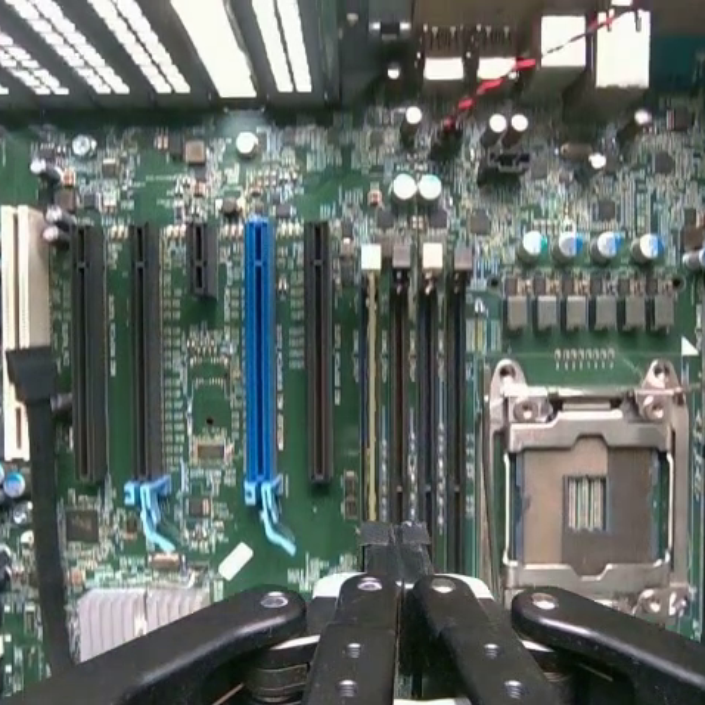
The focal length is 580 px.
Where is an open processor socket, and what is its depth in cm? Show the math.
Location: (587, 487)
Edges: (504, 492), (688, 489)
Apparent size = sqrt((688 - 504)**2 + (492 - 489)**2) = 184 px
Actual size ~ 6.8 cm
Depth = focal length * actual size / apparent size = 580 * 6.8 / 184 = 21.4 cm
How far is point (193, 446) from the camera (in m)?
0.210
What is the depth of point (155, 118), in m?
0.208
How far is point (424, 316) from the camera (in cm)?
20.6
